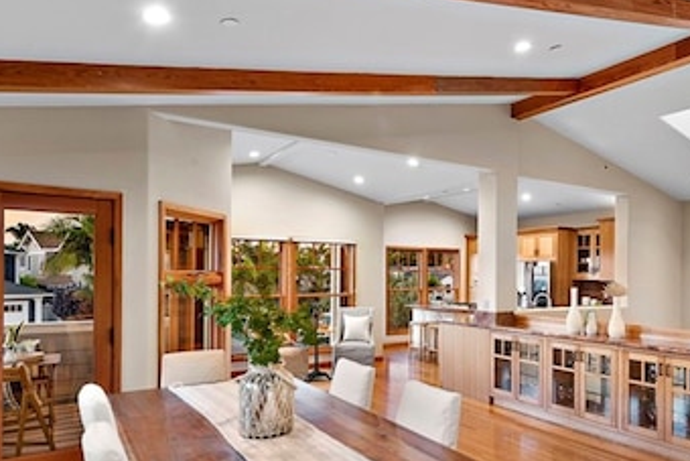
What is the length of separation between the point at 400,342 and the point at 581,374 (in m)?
5.52

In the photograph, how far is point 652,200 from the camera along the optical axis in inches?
285

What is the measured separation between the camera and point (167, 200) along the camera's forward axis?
4371mm

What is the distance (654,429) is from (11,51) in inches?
193

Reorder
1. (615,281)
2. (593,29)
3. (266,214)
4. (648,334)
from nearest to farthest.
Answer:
(593,29) → (648,334) → (615,281) → (266,214)

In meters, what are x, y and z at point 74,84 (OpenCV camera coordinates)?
(-1.48, -0.79, 3.35)

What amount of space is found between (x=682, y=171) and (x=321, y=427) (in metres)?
6.23

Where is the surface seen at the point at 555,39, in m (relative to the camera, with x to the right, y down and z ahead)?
(1.50, -1.33, 3.81)

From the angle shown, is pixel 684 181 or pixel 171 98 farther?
pixel 684 181

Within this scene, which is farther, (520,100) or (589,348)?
(520,100)

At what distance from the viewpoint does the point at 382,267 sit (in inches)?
375

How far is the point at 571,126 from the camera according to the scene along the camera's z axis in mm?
6085

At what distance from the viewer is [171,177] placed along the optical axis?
4429 millimetres

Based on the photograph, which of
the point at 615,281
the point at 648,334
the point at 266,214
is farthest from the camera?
the point at 266,214

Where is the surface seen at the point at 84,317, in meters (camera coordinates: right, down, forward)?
(-1.77, 0.63, 3.97)

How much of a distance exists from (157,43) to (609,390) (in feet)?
13.9

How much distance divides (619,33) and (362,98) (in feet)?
6.47

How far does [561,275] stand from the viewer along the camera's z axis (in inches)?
349

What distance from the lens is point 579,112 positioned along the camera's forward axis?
5.65 m

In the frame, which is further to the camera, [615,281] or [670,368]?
[615,281]

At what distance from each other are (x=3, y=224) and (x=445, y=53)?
10.1 feet

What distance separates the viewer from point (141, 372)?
4.08m

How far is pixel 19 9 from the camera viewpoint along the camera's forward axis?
101 inches
